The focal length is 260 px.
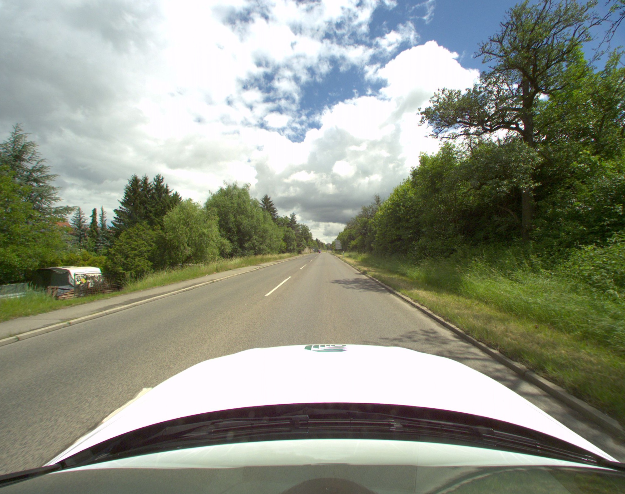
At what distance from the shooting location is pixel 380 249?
27314 millimetres

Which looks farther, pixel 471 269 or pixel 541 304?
pixel 471 269

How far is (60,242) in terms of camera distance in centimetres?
2039

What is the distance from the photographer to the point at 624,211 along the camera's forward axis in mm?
7366

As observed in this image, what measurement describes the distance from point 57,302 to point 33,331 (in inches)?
144

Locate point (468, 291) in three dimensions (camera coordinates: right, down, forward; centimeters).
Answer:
(491, 139, 782)

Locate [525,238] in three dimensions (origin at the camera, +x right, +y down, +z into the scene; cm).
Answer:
(959, -39, 1109)

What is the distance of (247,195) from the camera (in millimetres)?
41613

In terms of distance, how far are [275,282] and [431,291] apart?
23.1 feet

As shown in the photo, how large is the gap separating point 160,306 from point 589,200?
563 inches

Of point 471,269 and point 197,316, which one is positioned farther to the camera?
point 471,269

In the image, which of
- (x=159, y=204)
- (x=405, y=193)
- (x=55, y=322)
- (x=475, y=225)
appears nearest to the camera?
(x=55, y=322)

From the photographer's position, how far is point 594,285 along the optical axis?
5.94 m

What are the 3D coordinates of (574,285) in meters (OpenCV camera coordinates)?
(6.55, 0.94, 6.12)

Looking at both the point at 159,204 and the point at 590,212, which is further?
the point at 159,204

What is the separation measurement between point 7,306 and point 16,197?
1647 cm

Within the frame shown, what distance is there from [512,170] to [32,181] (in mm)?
32367

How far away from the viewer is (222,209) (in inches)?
1429

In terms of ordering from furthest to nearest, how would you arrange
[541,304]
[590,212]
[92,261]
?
[92,261] → [590,212] → [541,304]

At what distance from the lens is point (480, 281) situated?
7556 millimetres

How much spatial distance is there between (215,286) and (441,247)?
476 inches

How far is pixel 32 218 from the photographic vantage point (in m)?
22.0

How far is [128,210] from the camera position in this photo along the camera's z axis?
43899 millimetres
